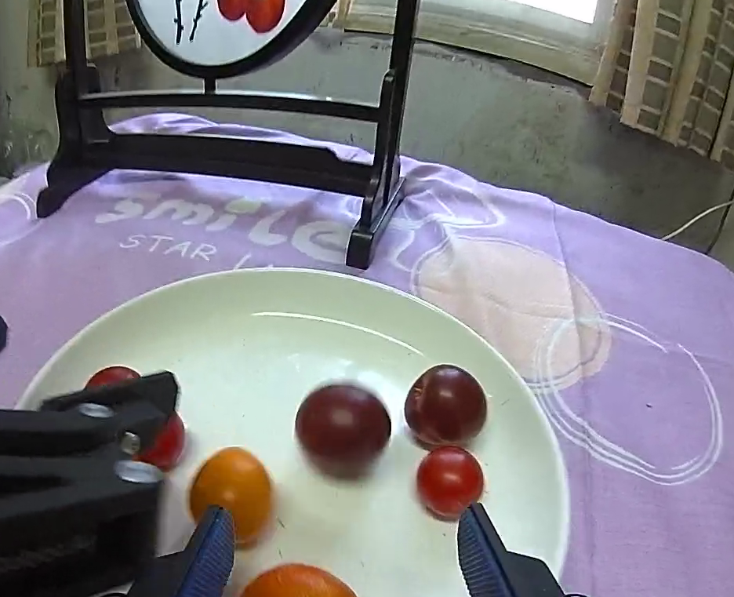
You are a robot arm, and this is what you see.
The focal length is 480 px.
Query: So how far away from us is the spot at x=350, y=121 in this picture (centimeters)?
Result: 102.6cm
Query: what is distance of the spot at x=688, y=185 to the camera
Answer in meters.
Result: 0.860m
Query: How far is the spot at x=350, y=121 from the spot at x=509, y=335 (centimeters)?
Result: 83.6cm
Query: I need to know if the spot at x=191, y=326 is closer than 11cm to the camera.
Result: nope
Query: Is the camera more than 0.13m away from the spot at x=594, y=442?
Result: yep
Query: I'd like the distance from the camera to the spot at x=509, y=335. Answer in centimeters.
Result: 31.5cm
